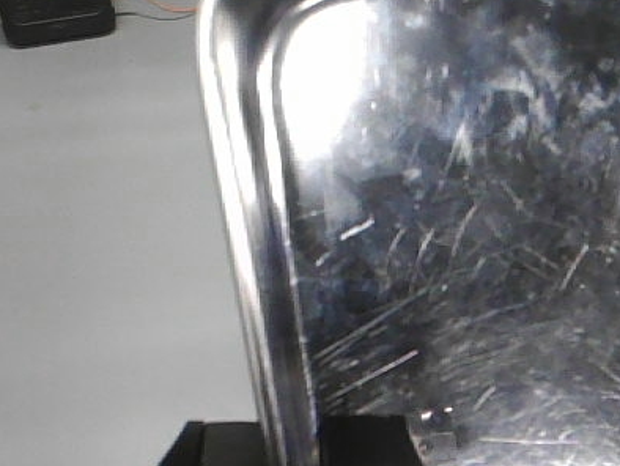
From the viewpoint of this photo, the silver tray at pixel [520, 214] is 16.9 cm away.
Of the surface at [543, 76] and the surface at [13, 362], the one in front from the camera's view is the surface at [543, 76].
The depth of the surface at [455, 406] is 17.0 cm.
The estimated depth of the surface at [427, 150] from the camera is 15.9 cm.
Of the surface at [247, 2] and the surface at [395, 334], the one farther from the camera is the surface at [395, 334].
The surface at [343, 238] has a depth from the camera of 15.4 cm.
